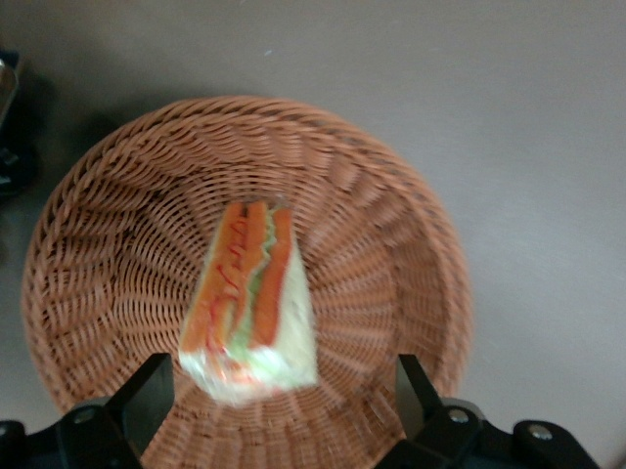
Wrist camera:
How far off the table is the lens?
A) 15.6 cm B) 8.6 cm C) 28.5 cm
C
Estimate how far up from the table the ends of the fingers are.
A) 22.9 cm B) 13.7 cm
B
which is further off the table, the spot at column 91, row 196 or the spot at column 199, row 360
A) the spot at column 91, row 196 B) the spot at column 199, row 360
B
